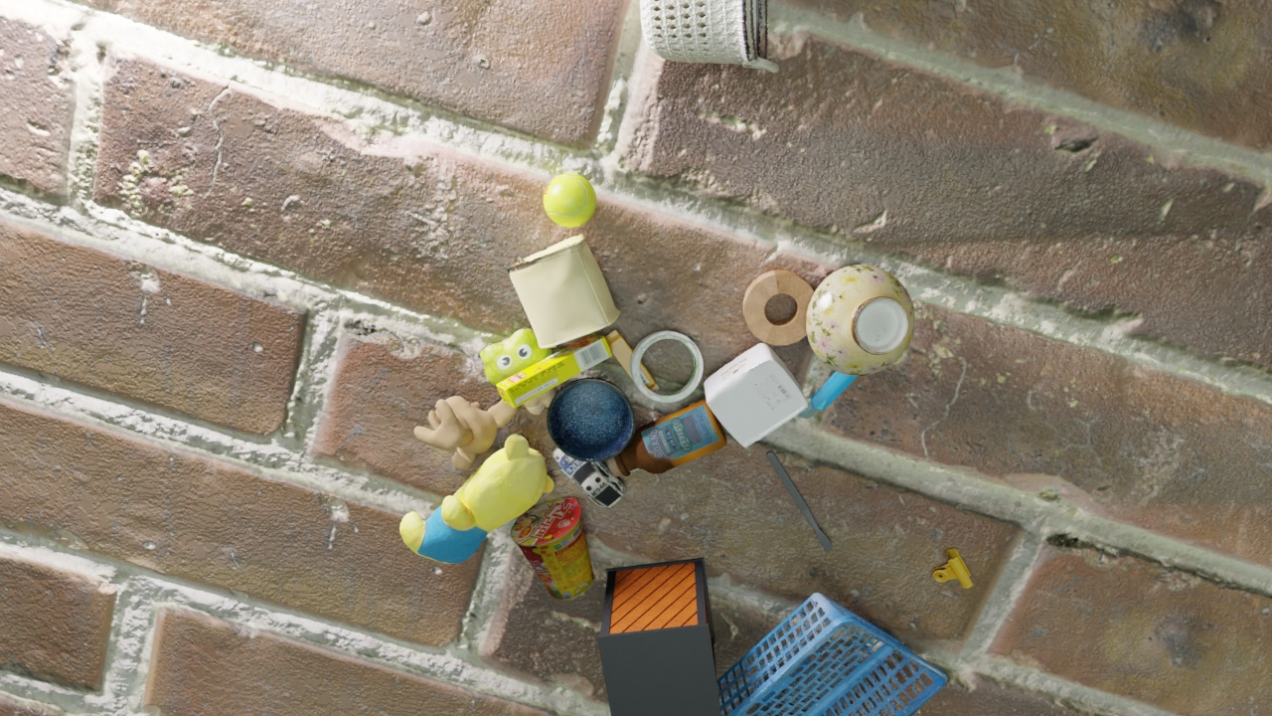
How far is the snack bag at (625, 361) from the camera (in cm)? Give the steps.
Edge pixels: (607, 333), (651, 390)
Actual size parallel to the image plane ≈ 9.4 cm
Size in the image = √((651 - 607)² + (390 - 333)²) = 72 px
Focal length ≈ 910 px
Distance from the camera = focal length · actual size / size in the image = 910 · 9.4 / 72 = 118.8 cm
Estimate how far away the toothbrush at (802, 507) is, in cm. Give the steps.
Edge pixels: (768, 451), (830, 550)
Actual size parallel to the image plane ≈ 16.0 cm
Size in the image = √((830 - 768)² + (550 - 451)²) = 117 px
Distance from the camera = focal length · actual size / size in the image = 910 · 16.0 / 117 = 124.4 cm
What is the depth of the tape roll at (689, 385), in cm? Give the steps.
Edge pixels: (629, 367), (704, 367)
Actual size parallel to the image plane ≈ 9.7 cm
Size in the image = 704 - 629 = 75 px
Distance from the camera = focal length · actual size / size in the image = 910 · 9.7 / 75 = 117.7 cm
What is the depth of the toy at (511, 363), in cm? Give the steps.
Edge pixels: (487, 345), (543, 410)
Actual size parallel to the image plane ≈ 11.2 cm
Size in the image = √((543 - 487)² + (410 - 345)²) = 86 px
Distance from the camera = focal length · actual size / size in the image = 910 · 11.2 / 86 = 118.5 cm
